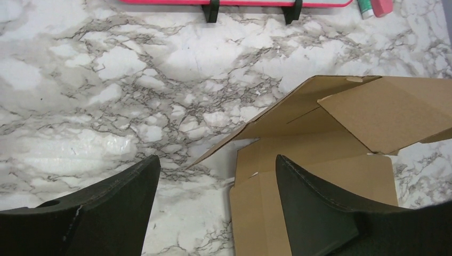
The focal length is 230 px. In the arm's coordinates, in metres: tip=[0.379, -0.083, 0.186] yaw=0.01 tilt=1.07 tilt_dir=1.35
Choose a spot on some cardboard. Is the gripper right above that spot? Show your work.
Cardboard: at (344, 121)
Spot straight below the gripper: (171, 163)
Offset right in the picture ≈ 0.086 m
Offset up in the picture ≈ 0.027 m
Picture right, in the arm's axes = (cos(yaw), sin(yaw)) = (cos(0.01), sin(0.01)) = (1.000, 0.010)
Picture up, in the arm's axes = (-sin(yaw), cos(yaw)) = (-0.010, 1.000)
Move = offset right × picture right + offset up × picture up = 0.086 × (1.000, 0.010) + 0.027 × (-0.010, 1.000) = (0.086, 0.028) m
Goal = tip + move = (0.379, -0.083) + (0.086, 0.028) = (0.465, -0.055) m
Length of the move = √(0.086² + 0.028²) = 0.090 m
Lined up (within 0.02 m)? 0.090 ≥ 0.02, so no
